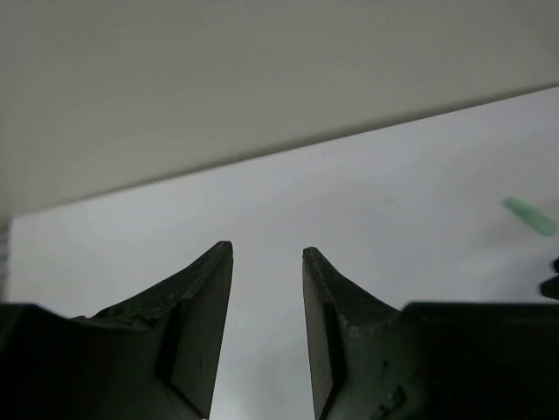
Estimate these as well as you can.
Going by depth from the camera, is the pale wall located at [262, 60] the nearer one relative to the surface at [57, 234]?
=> yes
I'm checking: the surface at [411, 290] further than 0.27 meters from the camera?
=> yes
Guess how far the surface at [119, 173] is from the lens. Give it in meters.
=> 0.514 meters
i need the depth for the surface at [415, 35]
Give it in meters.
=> 0.468 meters
